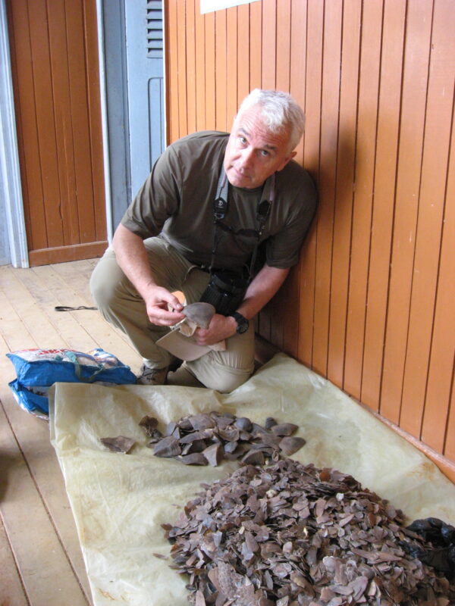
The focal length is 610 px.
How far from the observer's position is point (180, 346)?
251 cm

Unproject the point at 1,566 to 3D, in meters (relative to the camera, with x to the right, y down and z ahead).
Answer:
(-0.64, 0.74, 1.72)

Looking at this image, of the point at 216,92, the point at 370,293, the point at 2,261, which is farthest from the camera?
the point at 2,261

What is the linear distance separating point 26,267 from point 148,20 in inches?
73.2

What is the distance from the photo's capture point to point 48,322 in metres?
3.38

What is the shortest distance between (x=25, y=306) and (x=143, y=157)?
1349 millimetres

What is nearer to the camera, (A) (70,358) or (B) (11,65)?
(A) (70,358)

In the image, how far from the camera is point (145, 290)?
2.34 meters

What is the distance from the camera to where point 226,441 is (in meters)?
2.19

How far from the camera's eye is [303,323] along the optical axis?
2574mm

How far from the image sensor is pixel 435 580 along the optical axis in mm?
1566

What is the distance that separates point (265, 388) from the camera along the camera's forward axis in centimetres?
250

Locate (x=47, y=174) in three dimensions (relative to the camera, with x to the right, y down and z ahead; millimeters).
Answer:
(-1263, -901, 4281)

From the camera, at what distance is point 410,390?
81.8 inches

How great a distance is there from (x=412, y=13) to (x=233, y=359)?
1.41m

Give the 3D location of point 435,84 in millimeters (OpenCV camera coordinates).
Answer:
(605, -636, 1774)

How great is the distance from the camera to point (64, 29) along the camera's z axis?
406cm

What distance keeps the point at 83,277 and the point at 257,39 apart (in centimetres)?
219

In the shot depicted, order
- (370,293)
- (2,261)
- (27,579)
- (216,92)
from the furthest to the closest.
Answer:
(2,261)
(216,92)
(370,293)
(27,579)

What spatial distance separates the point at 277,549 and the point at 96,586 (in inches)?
18.7

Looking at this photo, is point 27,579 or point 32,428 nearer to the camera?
point 27,579

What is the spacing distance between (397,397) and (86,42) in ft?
10.8

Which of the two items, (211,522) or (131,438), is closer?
(211,522)
